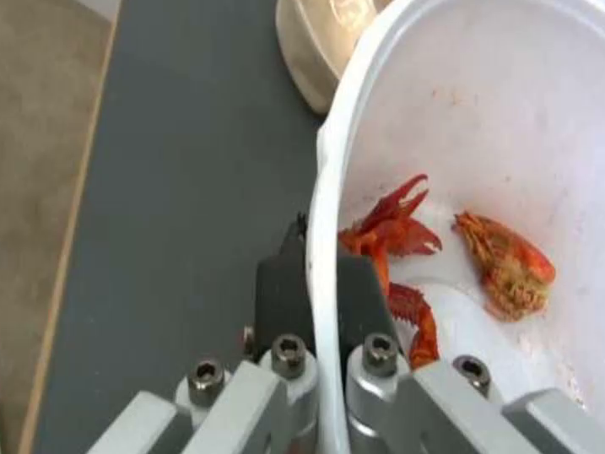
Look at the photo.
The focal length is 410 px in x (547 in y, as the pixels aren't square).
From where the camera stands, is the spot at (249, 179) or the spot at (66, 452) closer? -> The spot at (66, 452)
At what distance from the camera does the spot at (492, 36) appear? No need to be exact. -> 17 cm
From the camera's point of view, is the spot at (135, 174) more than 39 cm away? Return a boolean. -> False
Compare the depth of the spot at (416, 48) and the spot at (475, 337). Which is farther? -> The spot at (475, 337)
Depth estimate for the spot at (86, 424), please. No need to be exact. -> 22 cm
